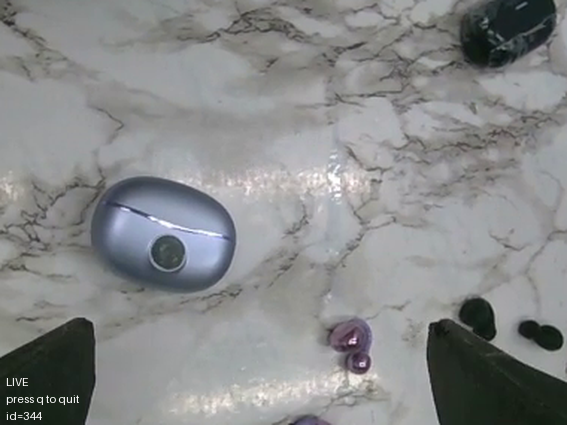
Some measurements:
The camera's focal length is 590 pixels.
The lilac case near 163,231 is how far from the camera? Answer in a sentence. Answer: Relative to the camera, the lilac case near 163,231 sits at a depth of 24.7 cm.
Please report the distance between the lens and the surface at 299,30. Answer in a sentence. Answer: The surface at 299,30 lies at roughly 31.2 cm from the camera.
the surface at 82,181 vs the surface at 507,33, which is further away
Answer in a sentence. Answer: In terms of distance to the camera, between the surface at 82,181 and the surface at 507,33 the larger belongs to the surface at 507,33.
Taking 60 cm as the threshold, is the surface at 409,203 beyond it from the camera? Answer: No.
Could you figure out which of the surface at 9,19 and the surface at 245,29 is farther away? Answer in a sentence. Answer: Ranking the surface at 9,19 and the surface at 245,29 by depth, the farther comes out as the surface at 245,29.
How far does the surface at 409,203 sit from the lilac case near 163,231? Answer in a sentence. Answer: A string stretched from the lilac case near 163,231 to the surface at 409,203 would measure 15.1 cm.
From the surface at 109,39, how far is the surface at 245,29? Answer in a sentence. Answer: The distance separating the surface at 109,39 and the surface at 245,29 is roughly 6.7 cm.
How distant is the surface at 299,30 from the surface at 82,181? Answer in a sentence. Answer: The distance separating the surface at 82,181 and the surface at 299,30 is roughly 13.6 cm.
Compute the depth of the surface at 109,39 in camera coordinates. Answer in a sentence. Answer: The estimated depth of the surface at 109,39 from the camera is 27.2 cm.
